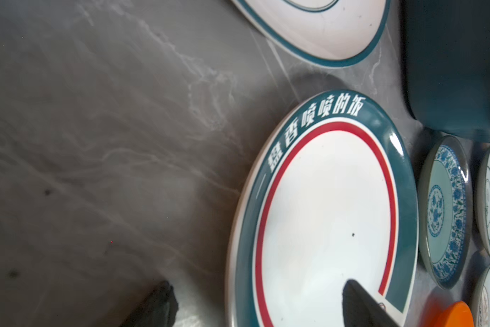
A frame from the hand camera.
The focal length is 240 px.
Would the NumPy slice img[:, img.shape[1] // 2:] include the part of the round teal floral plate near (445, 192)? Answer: Yes
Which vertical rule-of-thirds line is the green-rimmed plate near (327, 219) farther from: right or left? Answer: Left
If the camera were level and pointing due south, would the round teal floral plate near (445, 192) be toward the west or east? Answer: West
